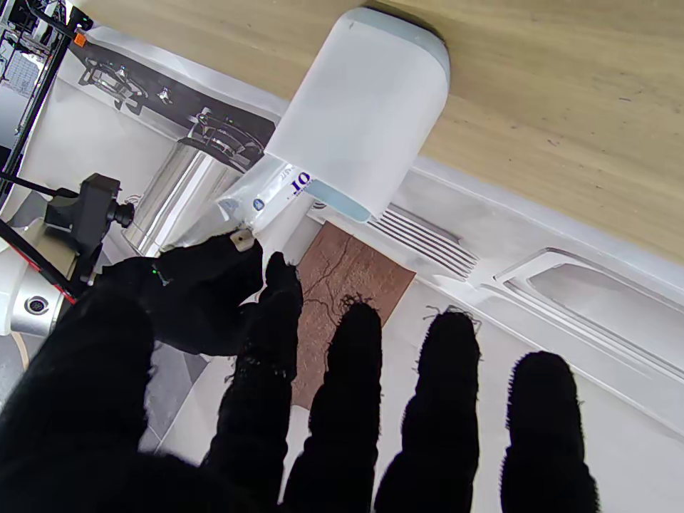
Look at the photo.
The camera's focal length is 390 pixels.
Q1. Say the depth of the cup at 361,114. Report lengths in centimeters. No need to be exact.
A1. 26 cm

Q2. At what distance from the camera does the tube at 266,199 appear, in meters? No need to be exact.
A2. 0.27 m

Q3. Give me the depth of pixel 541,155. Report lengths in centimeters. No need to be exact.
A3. 34 cm

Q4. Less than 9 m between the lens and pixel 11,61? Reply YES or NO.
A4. YES

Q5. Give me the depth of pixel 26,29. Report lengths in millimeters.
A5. 3928 mm

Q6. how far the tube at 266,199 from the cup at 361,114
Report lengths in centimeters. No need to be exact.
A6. 9 cm

